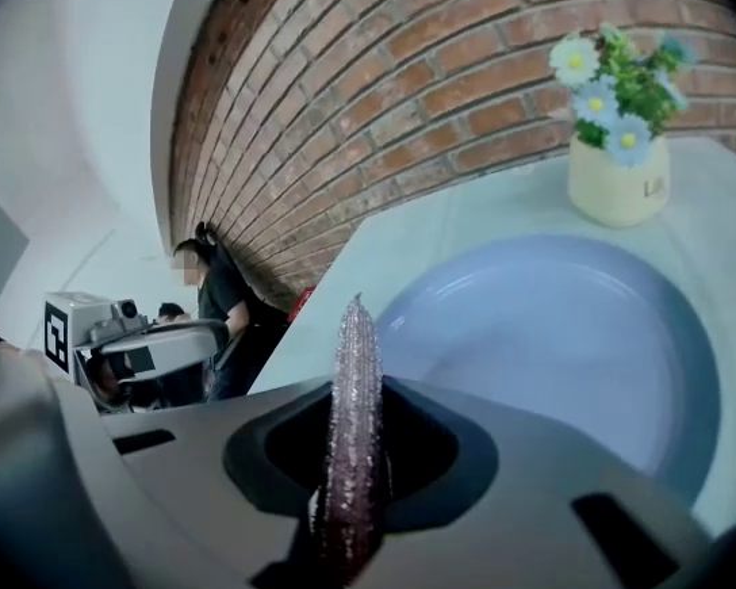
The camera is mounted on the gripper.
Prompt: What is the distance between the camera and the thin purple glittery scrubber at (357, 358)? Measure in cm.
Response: approximately 9.5 cm

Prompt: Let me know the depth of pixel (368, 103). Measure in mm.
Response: approximately 295 mm

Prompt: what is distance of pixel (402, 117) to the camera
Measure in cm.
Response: approximately 29.7 cm

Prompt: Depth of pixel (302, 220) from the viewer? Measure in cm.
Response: approximately 62.9 cm

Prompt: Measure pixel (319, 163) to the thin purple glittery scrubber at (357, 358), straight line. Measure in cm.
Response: approximately 50.6 cm

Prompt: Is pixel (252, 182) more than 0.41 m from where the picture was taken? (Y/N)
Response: Y

